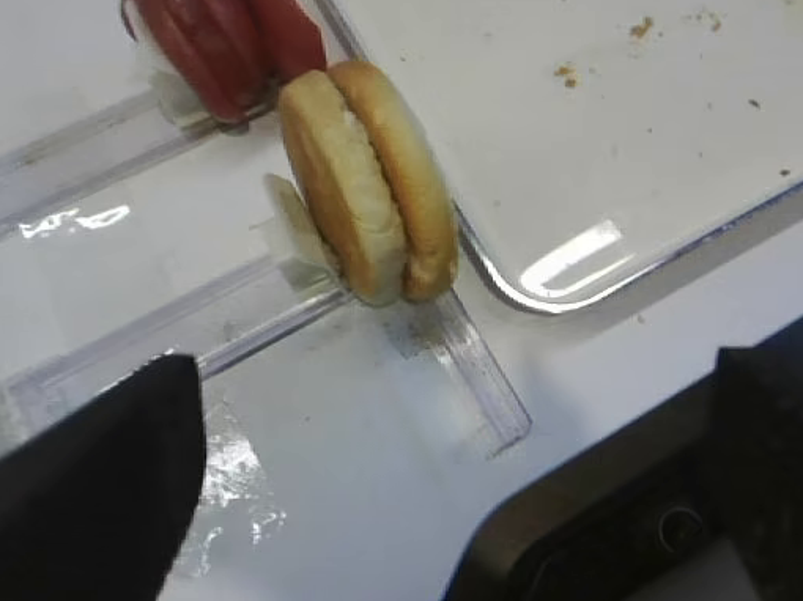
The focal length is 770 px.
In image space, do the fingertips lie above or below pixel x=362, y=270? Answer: below
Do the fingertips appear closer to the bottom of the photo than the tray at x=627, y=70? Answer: yes
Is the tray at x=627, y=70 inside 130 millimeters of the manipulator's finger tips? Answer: no
